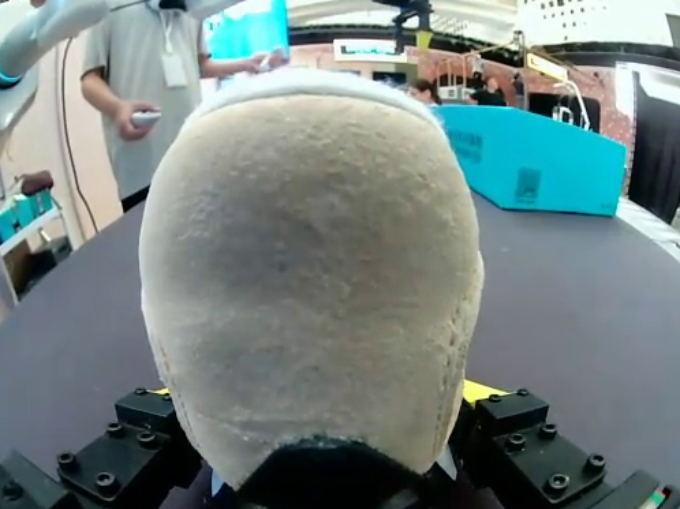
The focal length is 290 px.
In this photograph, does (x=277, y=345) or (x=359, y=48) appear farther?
(x=359, y=48)

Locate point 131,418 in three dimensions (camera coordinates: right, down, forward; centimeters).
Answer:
(-6.1, 4.7, 5.7)

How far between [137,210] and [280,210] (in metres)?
0.567

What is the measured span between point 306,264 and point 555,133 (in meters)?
0.428

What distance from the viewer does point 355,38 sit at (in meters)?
4.421

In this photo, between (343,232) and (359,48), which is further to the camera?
(359,48)

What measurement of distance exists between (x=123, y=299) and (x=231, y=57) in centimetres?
145.1

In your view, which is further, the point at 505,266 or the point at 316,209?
the point at 505,266

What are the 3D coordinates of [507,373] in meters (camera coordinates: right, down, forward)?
(0.089, 0.061, 0.124)

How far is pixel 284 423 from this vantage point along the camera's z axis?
45 millimetres

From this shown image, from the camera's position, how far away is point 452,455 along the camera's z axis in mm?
76

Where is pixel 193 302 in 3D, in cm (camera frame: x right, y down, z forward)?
(-2.6, 0.8, 4.6)

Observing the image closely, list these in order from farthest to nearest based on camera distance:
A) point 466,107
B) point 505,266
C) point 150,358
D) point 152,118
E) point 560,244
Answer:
point 152,118 → point 466,107 → point 560,244 → point 505,266 → point 150,358

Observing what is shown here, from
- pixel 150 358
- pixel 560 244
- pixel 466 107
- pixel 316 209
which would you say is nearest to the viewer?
pixel 316 209

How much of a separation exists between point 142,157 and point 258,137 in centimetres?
83.0

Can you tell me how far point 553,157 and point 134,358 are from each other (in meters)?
0.507

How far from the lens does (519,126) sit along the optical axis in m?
0.291

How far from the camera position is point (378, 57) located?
462.6cm

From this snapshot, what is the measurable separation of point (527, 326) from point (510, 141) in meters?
0.271

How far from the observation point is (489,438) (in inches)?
2.31

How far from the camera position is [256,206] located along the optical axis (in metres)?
0.043

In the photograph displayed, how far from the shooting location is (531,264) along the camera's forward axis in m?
0.221

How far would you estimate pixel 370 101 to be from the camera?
0.149ft
